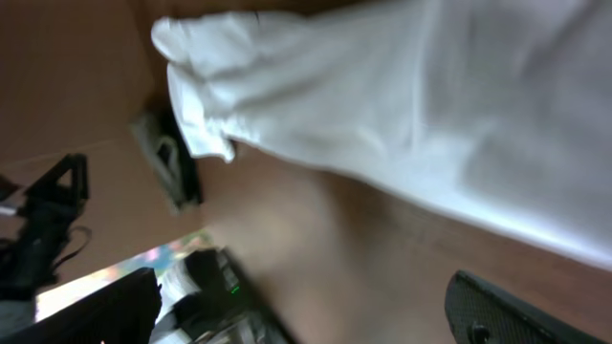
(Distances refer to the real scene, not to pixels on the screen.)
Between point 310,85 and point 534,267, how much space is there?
18.6cm

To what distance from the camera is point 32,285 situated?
470 mm

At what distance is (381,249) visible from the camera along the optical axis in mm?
235

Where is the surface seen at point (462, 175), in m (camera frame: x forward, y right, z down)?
(0.156, 0.080, 0.002)

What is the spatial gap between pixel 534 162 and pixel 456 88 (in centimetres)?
4.6

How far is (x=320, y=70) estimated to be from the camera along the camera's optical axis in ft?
0.758

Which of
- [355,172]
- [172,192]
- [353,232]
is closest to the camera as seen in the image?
[355,172]

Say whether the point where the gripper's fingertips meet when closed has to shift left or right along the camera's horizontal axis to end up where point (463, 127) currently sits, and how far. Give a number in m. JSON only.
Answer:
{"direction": "right", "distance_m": 0.077}

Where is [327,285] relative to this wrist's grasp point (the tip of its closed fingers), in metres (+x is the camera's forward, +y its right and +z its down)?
(0.250, 0.027, 0.093)

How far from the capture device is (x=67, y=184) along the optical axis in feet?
1.583

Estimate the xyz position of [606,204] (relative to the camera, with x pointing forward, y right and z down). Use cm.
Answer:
(10.9, 10.8, 1.2)

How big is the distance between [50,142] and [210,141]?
69.7cm

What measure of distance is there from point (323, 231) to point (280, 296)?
278mm

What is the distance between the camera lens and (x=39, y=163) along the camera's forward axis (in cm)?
88.6

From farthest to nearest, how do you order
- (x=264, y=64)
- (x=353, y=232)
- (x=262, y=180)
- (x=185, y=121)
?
(x=185, y=121), (x=262, y=180), (x=264, y=64), (x=353, y=232)

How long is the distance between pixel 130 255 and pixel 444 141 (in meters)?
1.120

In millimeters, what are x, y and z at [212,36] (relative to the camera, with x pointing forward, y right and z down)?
(395, -116, -172)

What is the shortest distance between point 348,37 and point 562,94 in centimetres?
12.1

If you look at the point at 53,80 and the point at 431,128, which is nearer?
the point at 431,128

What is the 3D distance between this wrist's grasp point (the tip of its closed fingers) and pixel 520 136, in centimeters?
10.7

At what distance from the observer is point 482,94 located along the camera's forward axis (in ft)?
0.442

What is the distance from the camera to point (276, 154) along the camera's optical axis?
0.351 meters

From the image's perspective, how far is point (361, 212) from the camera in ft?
0.795

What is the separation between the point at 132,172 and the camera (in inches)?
39.53

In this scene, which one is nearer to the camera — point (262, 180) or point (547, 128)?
point (547, 128)

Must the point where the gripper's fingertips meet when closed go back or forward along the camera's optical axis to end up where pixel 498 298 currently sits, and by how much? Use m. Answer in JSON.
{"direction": "back", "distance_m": 0.022}
